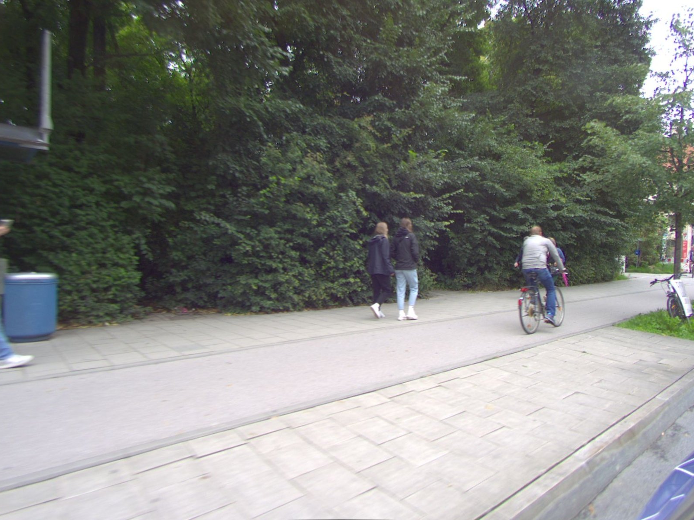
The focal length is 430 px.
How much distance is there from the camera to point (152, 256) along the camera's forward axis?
860 centimetres

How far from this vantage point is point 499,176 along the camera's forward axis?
45.5ft

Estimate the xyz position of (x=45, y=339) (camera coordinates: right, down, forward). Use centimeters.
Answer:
(-389, 99, 554)

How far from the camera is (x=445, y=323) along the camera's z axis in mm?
7367

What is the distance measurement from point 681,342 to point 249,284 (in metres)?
7.35

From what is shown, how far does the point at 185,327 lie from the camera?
6.65 m

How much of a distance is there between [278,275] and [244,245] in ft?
2.91

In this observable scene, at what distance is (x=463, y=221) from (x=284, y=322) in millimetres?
8649

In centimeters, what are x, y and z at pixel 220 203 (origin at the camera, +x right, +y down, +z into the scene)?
(-260, -112, 886)

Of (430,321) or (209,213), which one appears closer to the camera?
(430,321)

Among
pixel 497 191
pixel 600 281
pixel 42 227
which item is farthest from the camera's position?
pixel 600 281

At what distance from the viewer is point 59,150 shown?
6577 millimetres

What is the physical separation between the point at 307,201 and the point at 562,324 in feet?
17.9

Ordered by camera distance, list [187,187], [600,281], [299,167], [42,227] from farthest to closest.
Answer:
[600,281]
[187,187]
[299,167]
[42,227]

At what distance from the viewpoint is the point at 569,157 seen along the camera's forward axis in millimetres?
15764

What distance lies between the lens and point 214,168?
865 centimetres

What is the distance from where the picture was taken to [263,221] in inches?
339

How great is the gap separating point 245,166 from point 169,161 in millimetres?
1478

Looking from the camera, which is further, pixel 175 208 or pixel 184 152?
pixel 184 152

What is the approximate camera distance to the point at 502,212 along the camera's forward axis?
13855 mm

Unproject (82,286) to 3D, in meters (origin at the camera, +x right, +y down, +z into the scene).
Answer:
(-4.09, 0.40, 6.62)

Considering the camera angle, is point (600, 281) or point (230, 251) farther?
point (600, 281)

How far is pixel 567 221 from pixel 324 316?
467 inches
